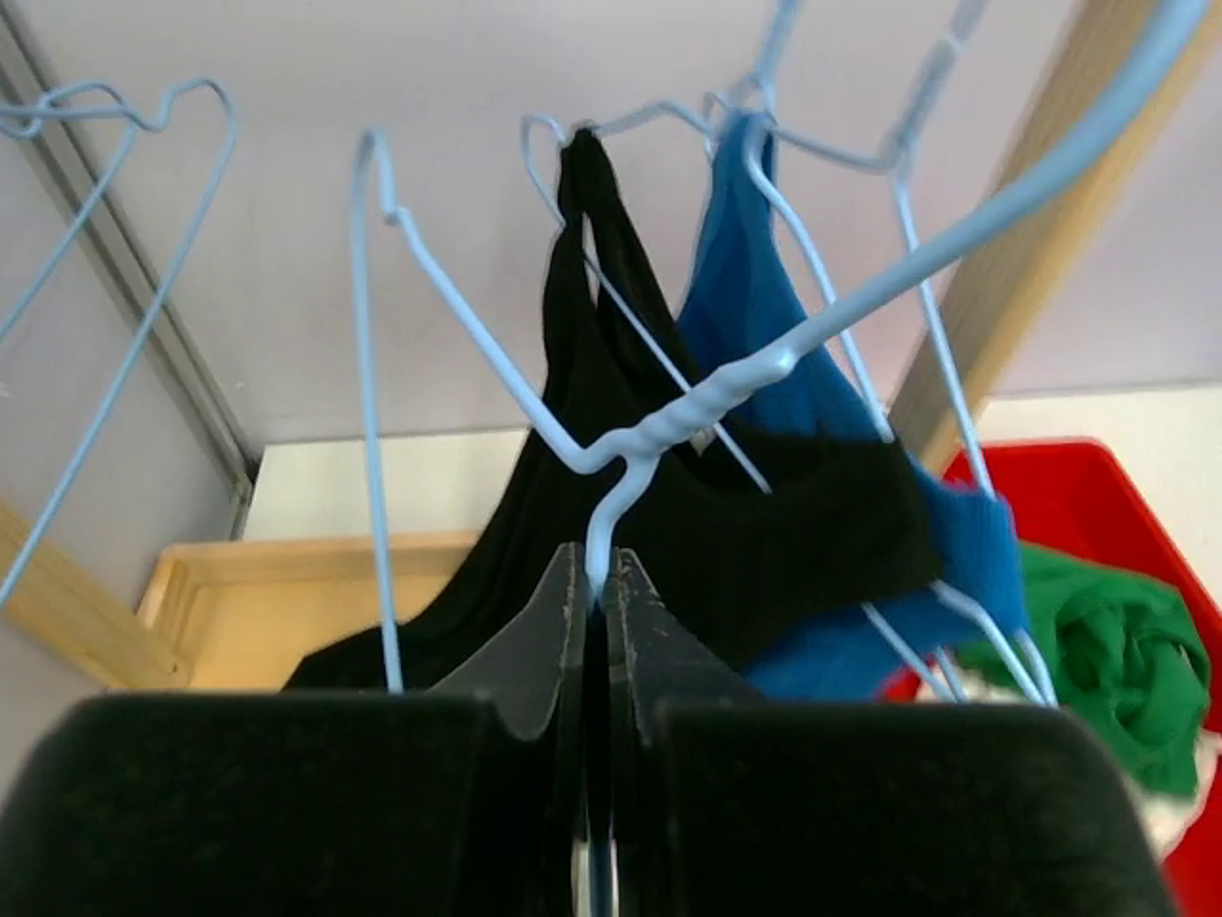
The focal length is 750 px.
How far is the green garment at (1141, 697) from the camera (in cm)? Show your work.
Actual span ≈ 18.0 cm
Edges: (1084, 562), (1183, 796)
Span in the image = √((1183 - 1084)² + (796 - 562)²) = 254 px
Distance from the camera = focal length × actual span / span in the image = 750 × 18.0 / 254 = 53.1 cm
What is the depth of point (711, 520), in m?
0.329
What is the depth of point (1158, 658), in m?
0.562
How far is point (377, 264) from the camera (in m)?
0.637
